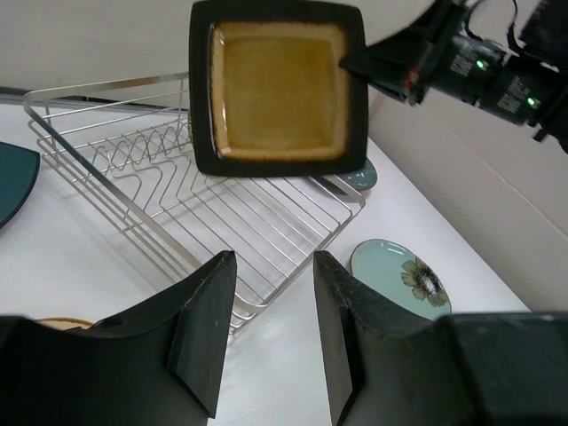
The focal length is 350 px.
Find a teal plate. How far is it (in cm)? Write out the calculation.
Location: (383, 265)
Edges: (357, 247), (450, 307)
Size in the image = sqrt((450 - 357)**2 + (307 - 247)**2) = 111 px
True size ~ 19.3 cm
Distance = focal length * true size / size in the image = 350 * 19.3 / 111 = 60.9 cm
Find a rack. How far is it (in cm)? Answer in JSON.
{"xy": [122, 151], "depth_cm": 57.7}
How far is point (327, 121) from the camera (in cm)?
39.4
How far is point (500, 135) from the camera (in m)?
0.781
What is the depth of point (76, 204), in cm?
47.1
